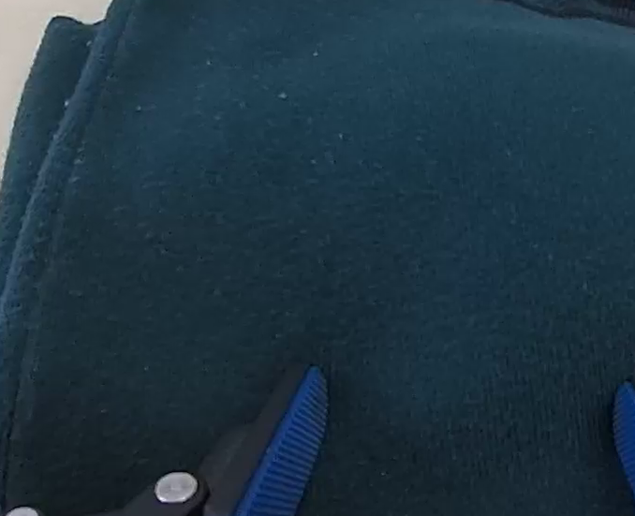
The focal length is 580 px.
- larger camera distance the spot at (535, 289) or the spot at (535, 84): The spot at (535, 84)
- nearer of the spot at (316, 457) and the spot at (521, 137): The spot at (316, 457)
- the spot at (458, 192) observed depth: 13.7 cm
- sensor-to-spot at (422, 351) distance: 11.6 cm
